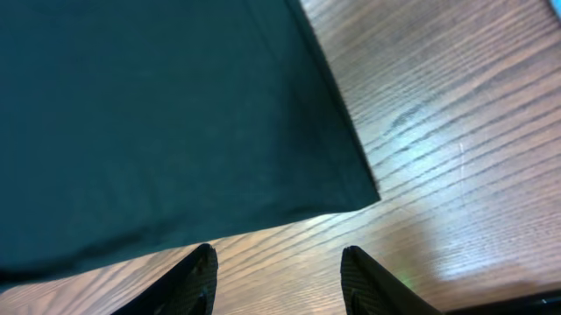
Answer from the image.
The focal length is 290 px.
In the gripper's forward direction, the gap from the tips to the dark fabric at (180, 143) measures 10.8 cm.
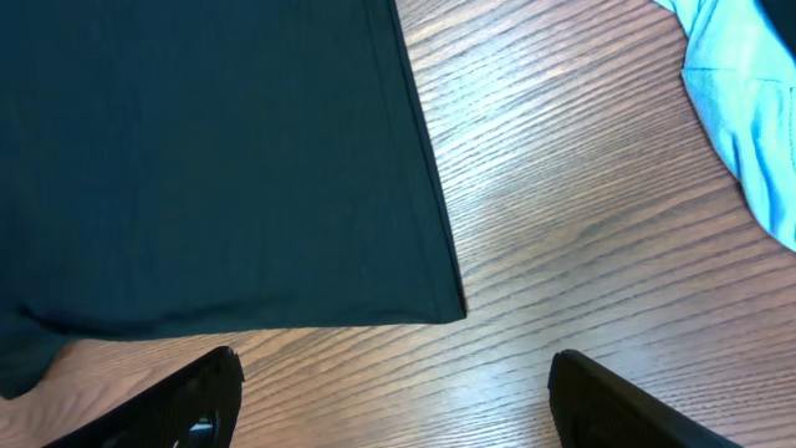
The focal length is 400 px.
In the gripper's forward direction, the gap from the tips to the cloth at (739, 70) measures 14.9 cm.
